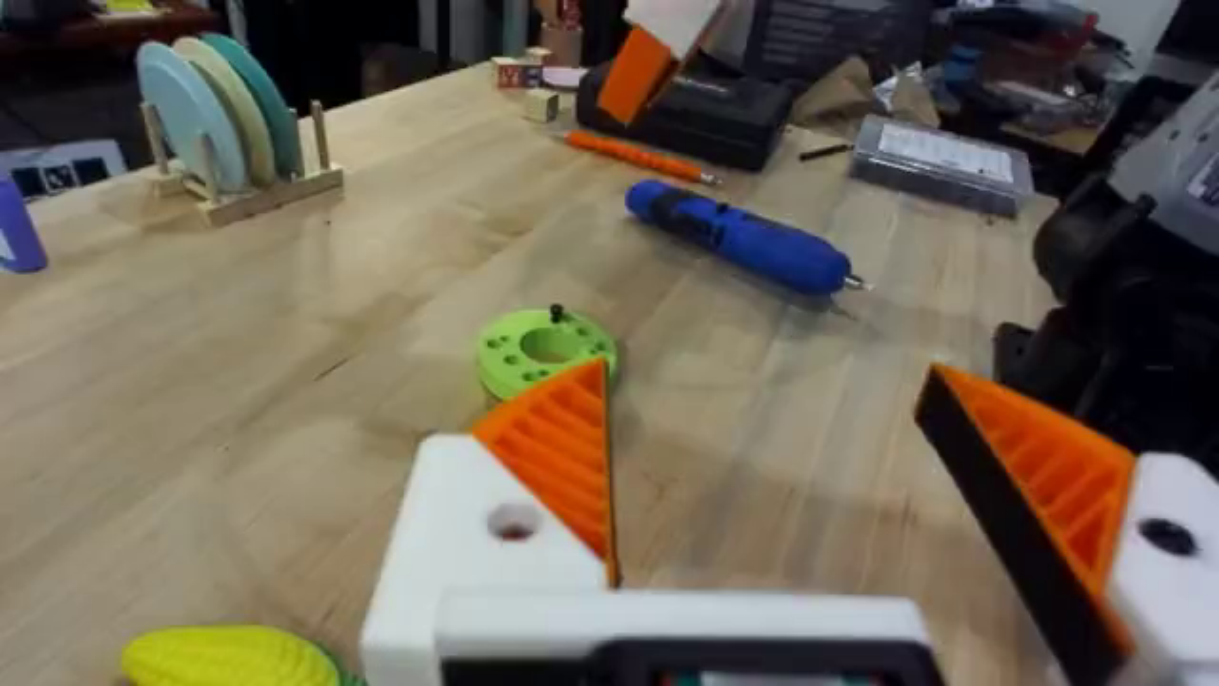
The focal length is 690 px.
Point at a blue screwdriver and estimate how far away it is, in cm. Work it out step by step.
Pixel: (759, 244)
Endpoints: (627, 192), (870, 289)
Span in the image = √((870 - 627)² + (289 - 192)²) = 262 px
Actual span ≈ 22.4 cm
Distance from the camera = focal length · actual span / span in the image = 690 · 22.4 / 262 = 59.0 cm
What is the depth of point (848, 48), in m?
1.461
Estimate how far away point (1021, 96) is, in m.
1.320
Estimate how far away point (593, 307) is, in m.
0.516
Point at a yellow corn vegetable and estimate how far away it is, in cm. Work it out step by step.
Pixel: (183, 656)
Endpoints: (122, 655), (324, 655)
Span in the image = 324 - 122 = 202 px
Actual span ≈ 7.3 cm
Distance from the camera = focal length · actual span / span in the image = 690 · 7.3 / 202 = 24.9 cm
